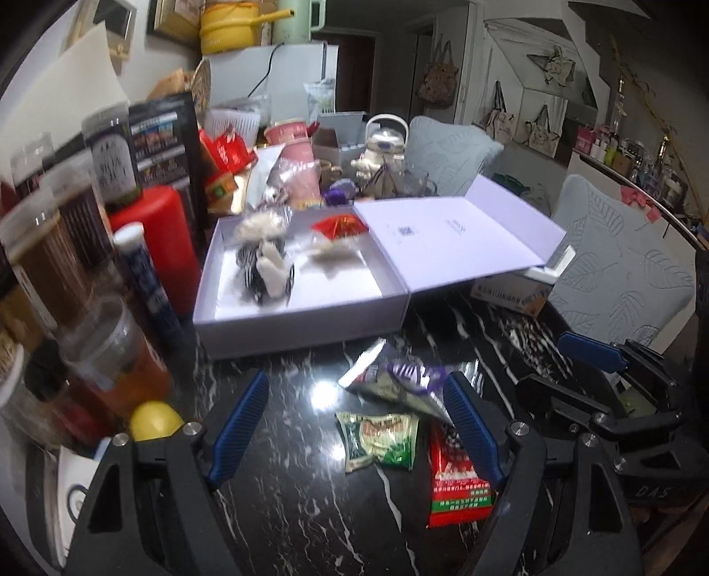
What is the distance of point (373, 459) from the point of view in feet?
0.643

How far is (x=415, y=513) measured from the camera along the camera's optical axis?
0.548ft

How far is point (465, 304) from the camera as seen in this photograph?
357 mm

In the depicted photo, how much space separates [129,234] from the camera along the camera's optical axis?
180mm

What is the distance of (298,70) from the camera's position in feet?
2.345

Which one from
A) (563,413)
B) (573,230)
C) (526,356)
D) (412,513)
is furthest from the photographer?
(573,230)

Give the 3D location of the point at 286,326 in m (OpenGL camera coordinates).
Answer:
(-0.064, -0.027, -0.260)

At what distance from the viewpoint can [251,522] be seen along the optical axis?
0.151 meters

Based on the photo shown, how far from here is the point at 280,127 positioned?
414 millimetres

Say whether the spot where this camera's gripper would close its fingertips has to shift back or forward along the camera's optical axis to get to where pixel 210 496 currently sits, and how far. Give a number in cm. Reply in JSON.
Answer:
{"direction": "back", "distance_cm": 8.2}

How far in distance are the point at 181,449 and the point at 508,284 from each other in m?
0.385

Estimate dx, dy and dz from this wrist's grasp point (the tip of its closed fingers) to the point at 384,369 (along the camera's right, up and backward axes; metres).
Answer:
(0.028, -0.026, -0.100)

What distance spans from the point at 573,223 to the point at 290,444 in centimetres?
73.5

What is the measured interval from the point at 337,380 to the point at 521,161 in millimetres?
2488

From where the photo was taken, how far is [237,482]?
17.5cm

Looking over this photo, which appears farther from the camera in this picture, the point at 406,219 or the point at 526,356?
the point at 406,219

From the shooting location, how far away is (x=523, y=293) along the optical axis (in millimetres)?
329

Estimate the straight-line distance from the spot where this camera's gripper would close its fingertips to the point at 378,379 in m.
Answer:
0.115

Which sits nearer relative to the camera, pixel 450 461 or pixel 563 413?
pixel 563 413

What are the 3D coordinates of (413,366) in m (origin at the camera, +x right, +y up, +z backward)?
(0.051, -0.056, -0.219)

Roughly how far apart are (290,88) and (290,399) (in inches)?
40.30

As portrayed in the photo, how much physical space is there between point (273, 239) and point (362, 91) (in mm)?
3839

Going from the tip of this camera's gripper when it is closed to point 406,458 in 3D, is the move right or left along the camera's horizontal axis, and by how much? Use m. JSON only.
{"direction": "right", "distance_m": 0.044}

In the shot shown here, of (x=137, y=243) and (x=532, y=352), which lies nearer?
(x=137, y=243)

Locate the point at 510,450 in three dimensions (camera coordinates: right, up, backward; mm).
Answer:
(49, -46, -64)

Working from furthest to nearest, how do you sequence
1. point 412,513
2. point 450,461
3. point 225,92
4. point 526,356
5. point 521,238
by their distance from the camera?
point 225,92 > point 521,238 > point 526,356 > point 450,461 > point 412,513

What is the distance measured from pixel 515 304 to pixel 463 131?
2.043ft
